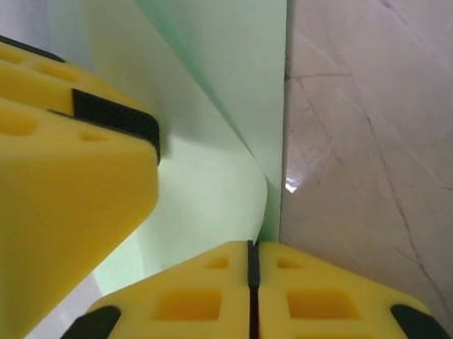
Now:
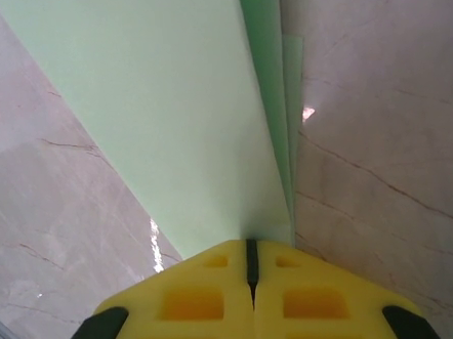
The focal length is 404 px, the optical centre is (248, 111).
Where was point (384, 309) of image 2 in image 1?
on the gripper
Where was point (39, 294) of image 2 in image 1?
out of view
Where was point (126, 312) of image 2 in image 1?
on the gripper
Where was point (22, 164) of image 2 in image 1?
out of view
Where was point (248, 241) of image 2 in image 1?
on the gripper
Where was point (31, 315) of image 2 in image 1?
out of view
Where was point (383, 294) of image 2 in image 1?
on the gripper
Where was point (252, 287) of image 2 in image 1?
on the gripper
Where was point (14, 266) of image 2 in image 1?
out of view
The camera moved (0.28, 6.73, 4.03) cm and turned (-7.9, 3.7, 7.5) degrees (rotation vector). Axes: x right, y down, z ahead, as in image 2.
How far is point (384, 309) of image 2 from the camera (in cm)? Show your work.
Match in image 1: it moves with the camera, so can't triangulate
Estimated depth ≈ 6.1 cm
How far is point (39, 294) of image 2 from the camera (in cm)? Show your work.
Match in image 1: out of view, so can't triangulate
Estimated depth ≈ 18.9 cm
